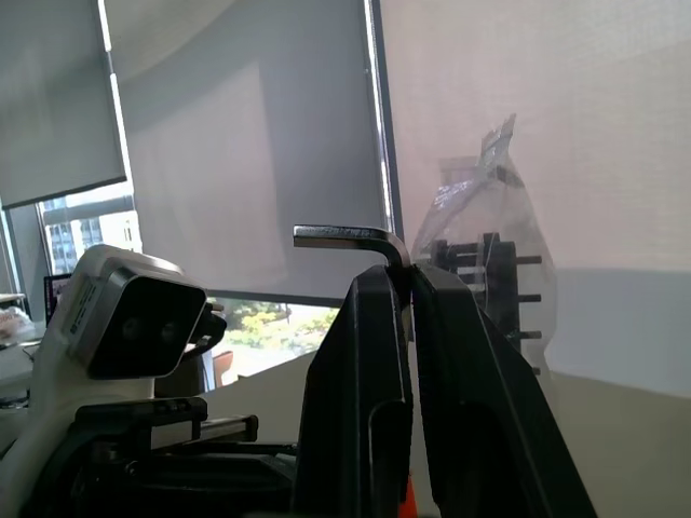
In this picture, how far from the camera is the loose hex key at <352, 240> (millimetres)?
102 mm.
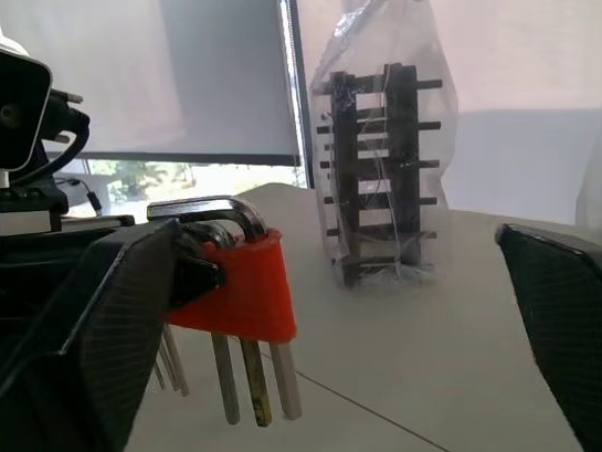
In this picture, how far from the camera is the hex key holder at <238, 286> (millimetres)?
114 mm.
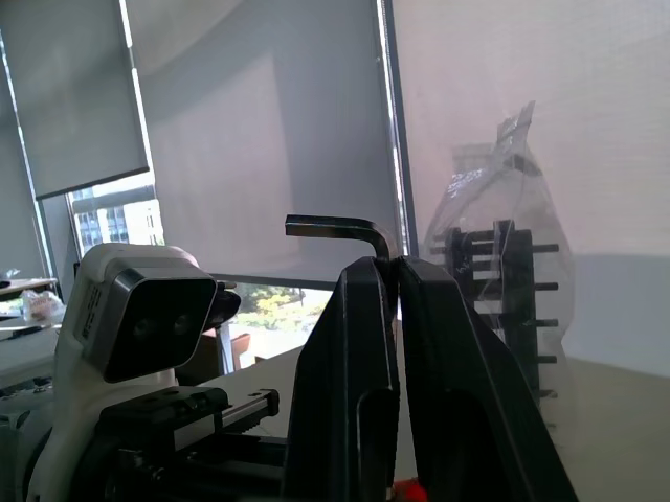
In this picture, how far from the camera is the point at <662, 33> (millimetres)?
561 mm.
